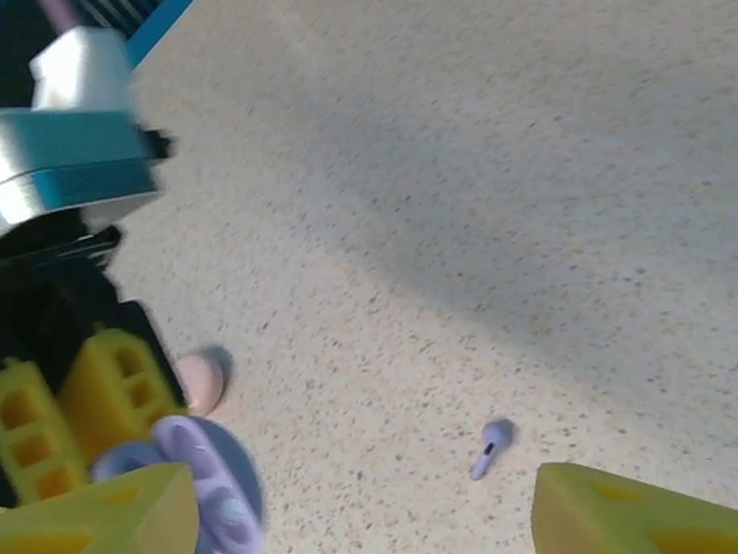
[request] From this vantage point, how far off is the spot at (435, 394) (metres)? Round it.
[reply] 0.38 m
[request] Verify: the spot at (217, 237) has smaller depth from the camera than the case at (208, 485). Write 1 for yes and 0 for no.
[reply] 0
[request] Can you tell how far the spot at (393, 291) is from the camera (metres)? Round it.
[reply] 0.43 m
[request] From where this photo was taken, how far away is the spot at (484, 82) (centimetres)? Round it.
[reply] 48 cm
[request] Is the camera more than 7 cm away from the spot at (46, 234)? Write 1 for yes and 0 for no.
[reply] 1
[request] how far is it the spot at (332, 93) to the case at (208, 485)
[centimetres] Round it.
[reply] 43 cm
